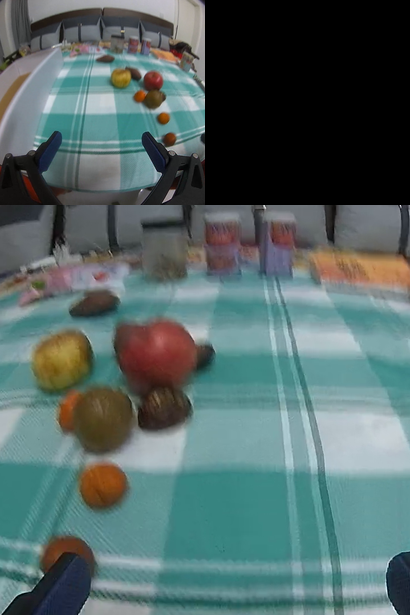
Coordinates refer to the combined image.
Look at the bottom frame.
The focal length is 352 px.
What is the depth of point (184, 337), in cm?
28.5
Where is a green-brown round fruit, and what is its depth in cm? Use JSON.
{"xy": [103, 419], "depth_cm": 23.2}
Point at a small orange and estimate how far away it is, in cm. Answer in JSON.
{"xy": [66, 410], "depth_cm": 26.0}
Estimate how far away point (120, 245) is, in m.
1.197
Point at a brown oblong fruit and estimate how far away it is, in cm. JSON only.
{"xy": [93, 303], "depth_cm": 44.7}
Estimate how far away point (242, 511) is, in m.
0.216
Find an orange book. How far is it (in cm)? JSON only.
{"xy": [361, 269], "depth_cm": 56.8}
